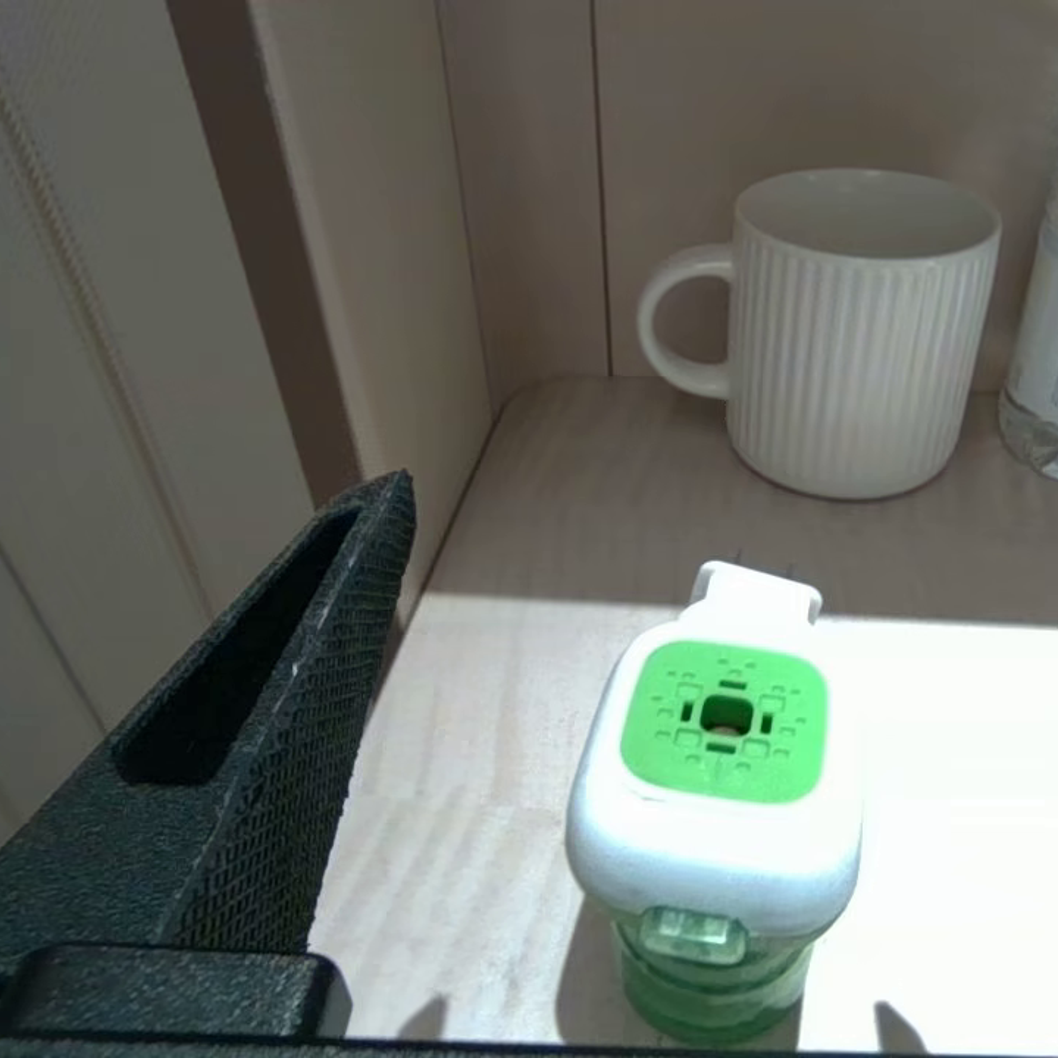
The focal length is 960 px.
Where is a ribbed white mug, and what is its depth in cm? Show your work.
Pixel: (854, 332)
Opposite edges: (644, 288), (975, 360)
Size in pixels = sqrt((975 - 644)^2 + (360 - 288)^2) = 339 px
Real size: about 12.3 cm
Depth = focal length * real size / size in pixels = 960 * 12.3 / 339 = 34.8 cm
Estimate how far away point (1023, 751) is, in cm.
26.8
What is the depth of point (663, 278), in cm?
35.3
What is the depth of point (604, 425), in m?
0.404
